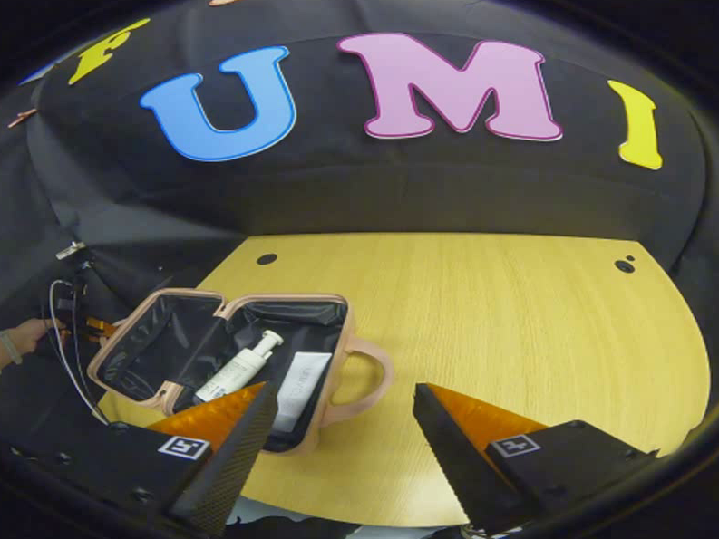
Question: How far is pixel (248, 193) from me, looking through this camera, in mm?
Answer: Pixel (248, 193) sits about 613 millimeters away.

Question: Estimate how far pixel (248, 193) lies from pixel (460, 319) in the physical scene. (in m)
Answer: Roughly 0.56 meters.

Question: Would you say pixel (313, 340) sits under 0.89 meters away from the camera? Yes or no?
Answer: yes

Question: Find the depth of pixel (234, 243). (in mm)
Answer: 705 millimeters.

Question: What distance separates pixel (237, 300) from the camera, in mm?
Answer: The depth is 447 millimeters.

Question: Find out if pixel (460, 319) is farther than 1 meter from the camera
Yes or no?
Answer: no

